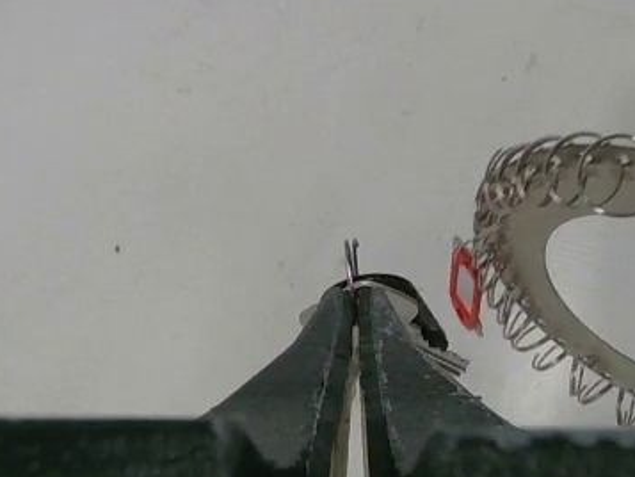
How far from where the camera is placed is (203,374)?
1.344 feet

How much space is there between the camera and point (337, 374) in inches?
3.84

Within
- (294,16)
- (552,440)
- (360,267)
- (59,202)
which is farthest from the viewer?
(294,16)

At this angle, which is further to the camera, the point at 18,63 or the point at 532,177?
the point at 18,63

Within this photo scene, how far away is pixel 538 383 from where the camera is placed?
0.369 m

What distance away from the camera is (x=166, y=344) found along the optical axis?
0.424 meters

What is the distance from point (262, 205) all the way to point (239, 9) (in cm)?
20.6

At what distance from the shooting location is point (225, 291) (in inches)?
17.20

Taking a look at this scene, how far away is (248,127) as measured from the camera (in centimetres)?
50.8

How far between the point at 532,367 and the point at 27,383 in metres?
0.295

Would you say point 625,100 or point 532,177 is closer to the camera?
point 532,177

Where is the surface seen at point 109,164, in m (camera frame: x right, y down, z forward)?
(-0.150, -0.054, 0.513)

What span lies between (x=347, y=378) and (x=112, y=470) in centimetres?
6.8

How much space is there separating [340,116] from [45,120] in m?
0.234

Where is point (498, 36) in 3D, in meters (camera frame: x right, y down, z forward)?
(0.137, -0.152, 0.513)

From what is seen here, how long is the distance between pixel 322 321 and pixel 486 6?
47.3 cm

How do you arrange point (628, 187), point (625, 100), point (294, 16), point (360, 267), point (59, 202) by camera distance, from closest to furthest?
point (628, 187), point (360, 267), point (625, 100), point (59, 202), point (294, 16)

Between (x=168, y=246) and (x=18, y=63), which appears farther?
(x=18, y=63)

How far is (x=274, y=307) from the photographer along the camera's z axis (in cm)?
42.5

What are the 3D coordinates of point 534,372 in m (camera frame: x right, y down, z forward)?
(0.118, 0.073, 0.373)

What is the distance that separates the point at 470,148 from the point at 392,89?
8.0 cm

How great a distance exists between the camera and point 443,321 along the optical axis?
0.400 metres

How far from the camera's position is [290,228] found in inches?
17.87
